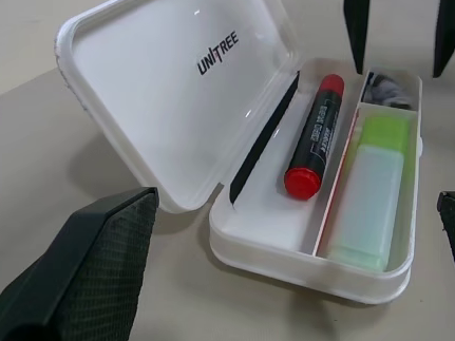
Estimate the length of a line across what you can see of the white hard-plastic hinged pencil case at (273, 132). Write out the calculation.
Physical size ≈ 15.6 cm
Edges: (104, 2), (413, 241)
Size in pixels = sqrt((413 - 104)^2 + (241 - 2)^2) = 391 px
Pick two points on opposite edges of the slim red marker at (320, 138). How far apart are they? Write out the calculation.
Physical size ≈ 1.8 cm
Edges: (302, 132), (332, 142)
Size in pixels = sqrt((332 - 302)^2 + (142 - 132)^2) = 32 px
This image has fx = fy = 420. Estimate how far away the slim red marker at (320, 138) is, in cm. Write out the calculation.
Depth = focal length * physical size / size in pixels = 420 * 1.8 / 32 = 23.6 cm
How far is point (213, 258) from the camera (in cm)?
18.6
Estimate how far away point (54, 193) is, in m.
0.21
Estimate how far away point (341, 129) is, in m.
0.26
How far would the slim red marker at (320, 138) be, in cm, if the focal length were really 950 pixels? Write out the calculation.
Depth = focal length * physical size / size in pixels = 950 * 1.8 / 32 = 53.4 cm
